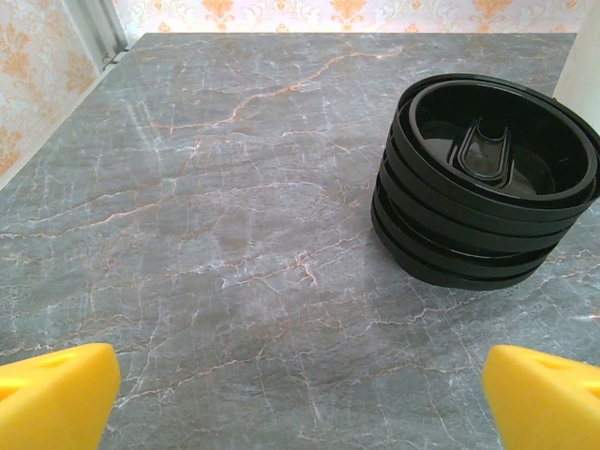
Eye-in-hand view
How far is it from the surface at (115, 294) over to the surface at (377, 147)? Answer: Looks like 19.4 centimetres.
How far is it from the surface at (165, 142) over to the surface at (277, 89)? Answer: Looks like 10.8 centimetres.
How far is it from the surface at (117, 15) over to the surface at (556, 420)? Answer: Looks like 52.9 centimetres.
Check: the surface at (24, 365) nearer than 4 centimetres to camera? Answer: No
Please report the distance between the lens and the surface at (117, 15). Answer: It's roughly 43.2 centimetres from the lens.
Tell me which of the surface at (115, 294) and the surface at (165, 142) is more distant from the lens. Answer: Looks like the surface at (165, 142).
